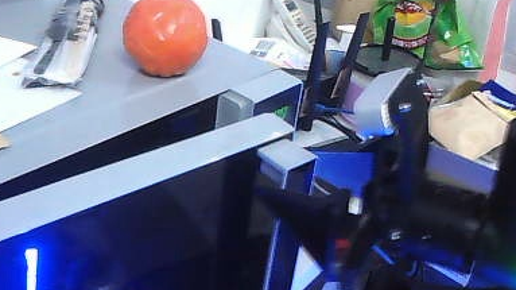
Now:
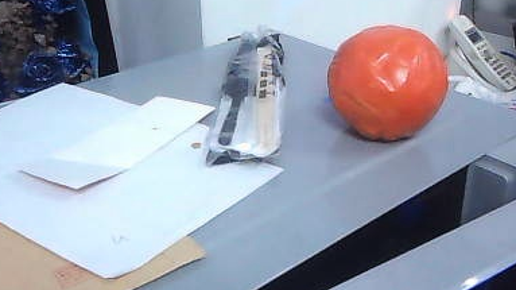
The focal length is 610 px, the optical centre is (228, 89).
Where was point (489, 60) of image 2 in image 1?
[301, 26]
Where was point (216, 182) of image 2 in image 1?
[27, 99]
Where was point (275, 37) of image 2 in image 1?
out of view
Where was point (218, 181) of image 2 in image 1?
[29, 99]
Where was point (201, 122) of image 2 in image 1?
[23, 56]
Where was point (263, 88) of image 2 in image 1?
[77, 33]
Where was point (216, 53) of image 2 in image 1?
[45, 3]
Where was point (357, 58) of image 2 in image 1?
[142, 15]
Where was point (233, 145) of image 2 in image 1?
[45, 74]
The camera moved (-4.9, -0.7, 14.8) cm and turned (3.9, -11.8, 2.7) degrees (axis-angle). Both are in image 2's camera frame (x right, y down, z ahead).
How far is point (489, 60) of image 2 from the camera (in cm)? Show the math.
Same point in image 1: (301, 26)
Lens distortion: small
Without the rotation = (301, 26) rotated by (-3.9, 11.8, -2.7) degrees = (431, 59)
Parallax in x = 431 − 489 = -58 px
Pixels from centre = 431 − 228 = 203 px
Depth = (focal length × move right − pixels from centre × move ahead) ÷ parallax = (610 × (-4.9) − 203 × 14.8) ÷ (-58) = (-2989 − 3004.4) ÷ (-58) = -5993.4 ÷ (-58) = 103.3 cm
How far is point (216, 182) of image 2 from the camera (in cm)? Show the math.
Same point in image 1: (27, 99)
Lens distortion: small
Without the rotation = (27, 99) rotated by (-3.9, 11.8, -2.7) degrees = (160, 146)
Parallax in x = 160 − 216 = -56 px
Pixels from centre = 160 − 228 = -68 px
Depth = (focal length × move right − pixels from centre × move ahead) ÷ parallax = (610 × (-4.9) − (-68) × 14.8) ÷ (-56) = (-2989 − (-1006.4)) ÷ (-56) = -1982.6 ÷ (-56) = 35.4 cm
